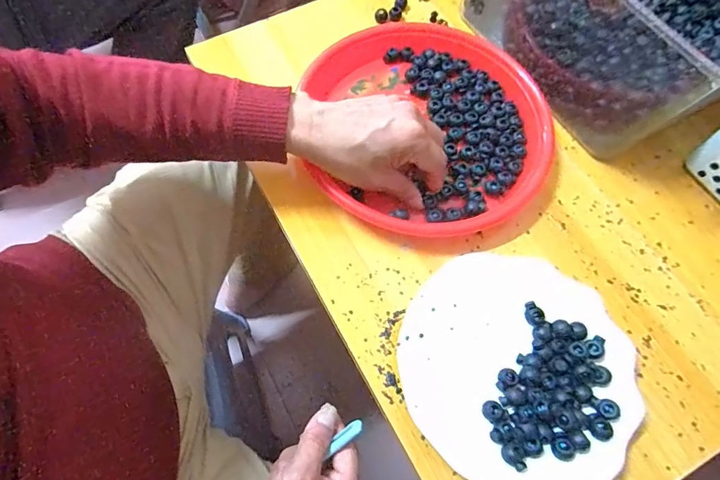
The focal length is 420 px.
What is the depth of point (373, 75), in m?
0.423
